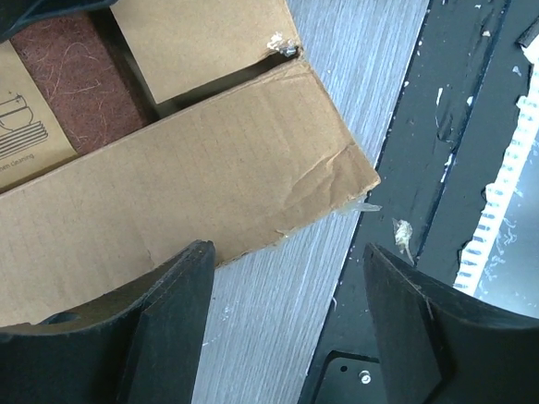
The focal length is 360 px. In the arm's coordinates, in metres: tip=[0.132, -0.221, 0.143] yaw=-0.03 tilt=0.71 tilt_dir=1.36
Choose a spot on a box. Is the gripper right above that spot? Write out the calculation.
Box: pixel (247, 165)
Going straight down, the gripper lands at: (284, 240)
Offset right in the picture: about -0.015 m
Offset up in the picture: about 0.032 m
Picture right, in the arm's axes = (cos(yaw), sin(yaw)) = (cos(-0.03), sin(-0.03)) = (1.000, -0.030)
Picture up, in the arm's axes = (-sin(yaw), cos(yaw)) = (0.030, 1.000)
Move = offset right * picture right + offset up * picture up = -0.015 * (1.000, -0.030) + 0.032 * (0.030, 1.000) = (-0.014, 0.032) m
Target = tip + move = (0.132, -0.221) + (-0.014, 0.032) = (0.118, -0.189) m
Distance to move = sqrt((-0.014)^2 + 0.032^2) = 0.035 m
Lined up (within 0.02 m)? 0.035 >= 0.02, so no
